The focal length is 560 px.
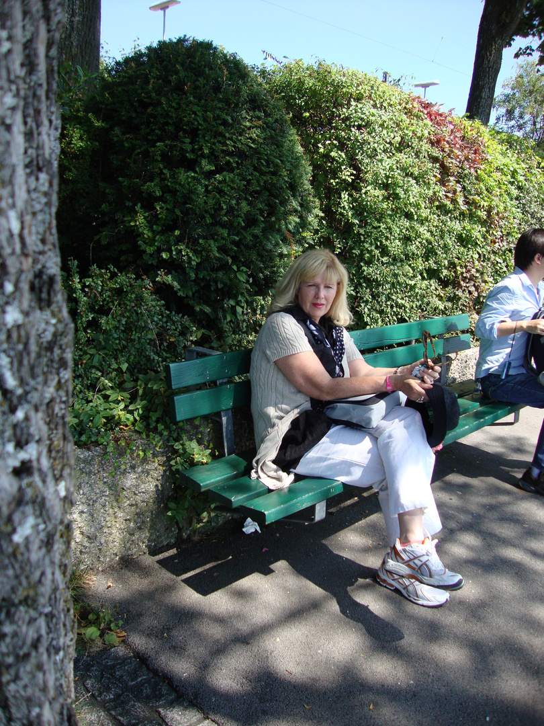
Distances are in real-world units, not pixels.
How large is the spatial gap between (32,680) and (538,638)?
2077mm

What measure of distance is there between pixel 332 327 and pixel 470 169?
11.6ft

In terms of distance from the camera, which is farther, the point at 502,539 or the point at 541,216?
the point at 541,216

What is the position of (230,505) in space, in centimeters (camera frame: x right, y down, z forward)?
(-18, 64, 251)

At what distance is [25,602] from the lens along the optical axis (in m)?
1.28

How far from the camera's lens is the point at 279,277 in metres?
3.73

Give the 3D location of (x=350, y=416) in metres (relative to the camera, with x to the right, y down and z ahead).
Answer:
(0.40, 0.27, 2.86)

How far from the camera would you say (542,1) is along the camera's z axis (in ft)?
41.4

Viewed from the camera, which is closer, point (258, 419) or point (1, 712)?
point (1, 712)

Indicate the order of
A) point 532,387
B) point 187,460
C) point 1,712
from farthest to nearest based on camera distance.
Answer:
1. point 532,387
2. point 187,460
3. point 1,712

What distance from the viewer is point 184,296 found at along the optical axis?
3469 mm

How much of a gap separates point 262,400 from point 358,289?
2.32 meters

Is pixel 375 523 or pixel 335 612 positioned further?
pixel 375 523

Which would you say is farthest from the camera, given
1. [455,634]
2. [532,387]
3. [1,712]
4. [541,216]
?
[541,216]

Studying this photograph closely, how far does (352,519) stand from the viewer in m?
3.37

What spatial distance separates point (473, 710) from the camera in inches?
80.5

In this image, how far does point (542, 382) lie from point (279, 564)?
225 centimetres

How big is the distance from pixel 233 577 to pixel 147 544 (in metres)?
0.48

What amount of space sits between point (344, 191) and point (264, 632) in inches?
141

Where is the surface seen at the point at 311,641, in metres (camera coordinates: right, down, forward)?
(0.17, 1.17, 2.37)

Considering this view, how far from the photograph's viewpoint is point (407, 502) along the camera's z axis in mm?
2572

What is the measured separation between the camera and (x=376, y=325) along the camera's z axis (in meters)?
5.06

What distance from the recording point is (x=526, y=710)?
2.04 meters
